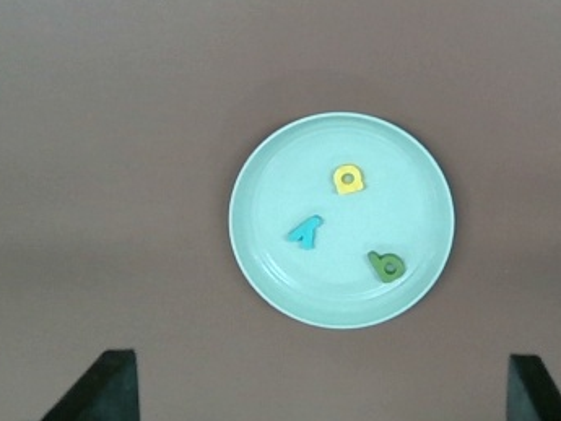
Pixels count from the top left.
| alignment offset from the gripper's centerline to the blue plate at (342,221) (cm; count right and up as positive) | -1.1, -6.3 |
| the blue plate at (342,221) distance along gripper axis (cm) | 40.6 |
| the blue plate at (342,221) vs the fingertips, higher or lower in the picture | higher |
